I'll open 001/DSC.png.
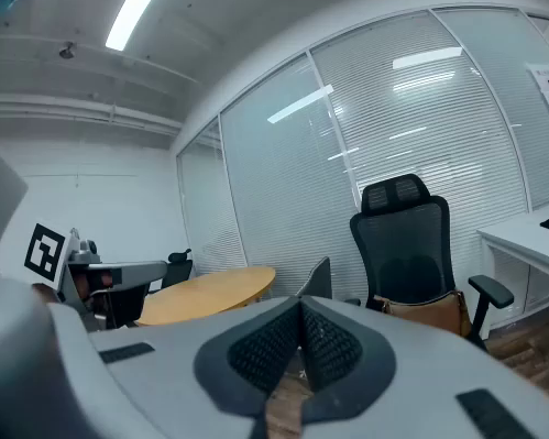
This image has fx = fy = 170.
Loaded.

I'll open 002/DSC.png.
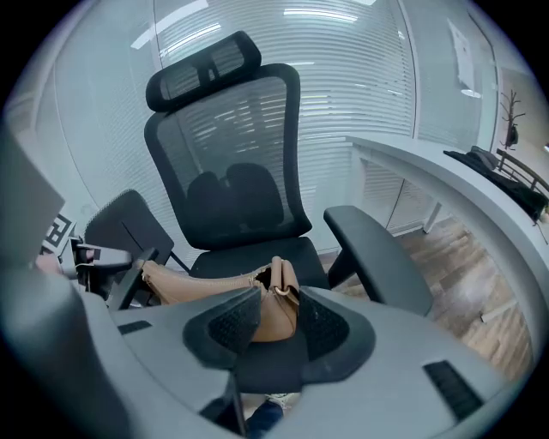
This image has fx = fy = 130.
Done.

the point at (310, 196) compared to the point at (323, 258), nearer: the point at (310, 196)
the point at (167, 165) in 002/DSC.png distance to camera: 34.5 cm
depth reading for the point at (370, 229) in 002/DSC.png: 19.0 cm
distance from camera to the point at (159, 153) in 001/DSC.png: 226.3 cm
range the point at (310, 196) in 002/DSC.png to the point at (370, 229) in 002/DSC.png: 44.7 cm
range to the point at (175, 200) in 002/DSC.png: 37.9 cm
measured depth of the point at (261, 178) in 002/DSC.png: 35.9 cm
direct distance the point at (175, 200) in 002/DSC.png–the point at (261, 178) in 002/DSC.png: 31.3 cm
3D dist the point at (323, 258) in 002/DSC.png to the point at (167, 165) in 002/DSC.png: 96.0 cm
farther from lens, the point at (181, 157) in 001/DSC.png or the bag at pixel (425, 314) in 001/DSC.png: the point at (181, 157) in 001/DSC.png
